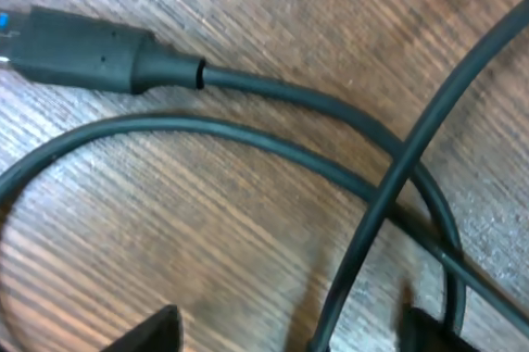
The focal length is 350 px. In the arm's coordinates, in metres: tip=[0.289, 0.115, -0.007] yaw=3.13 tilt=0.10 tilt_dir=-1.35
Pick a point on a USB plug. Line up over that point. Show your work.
USB plug: at (54, 47)
Going straight down, the gripper lands at: (295, 315)
Error right in the picture: about -0.051 m
Error up in the picture: about 0.068 m
Picture right, in the arm's axes = (cos(yaw), sin(yaw)) = (cos(3.13), sin(3.13)) = (-1.000, 0.012)
Picture up, in the arm's axes = (-sin(yaw), cos(yaw)) = (-0.012, -1.000)
Move = error right * picture right + error up * picture up = -0.051 * (-1.000, 0.012) + 0.068 * (-0.012, -1.000) = (0.050, -0.069) m
Target = tip + move = (0.289, 0.115) + (0.050, -0.069) = (0.339, 0.046) m
Distance to move = sqrt(0.050^2 + (-0.069)^2) = 0.085 m
Lined up already (within 0.02 m)? 0.085 >= 0.02, so no
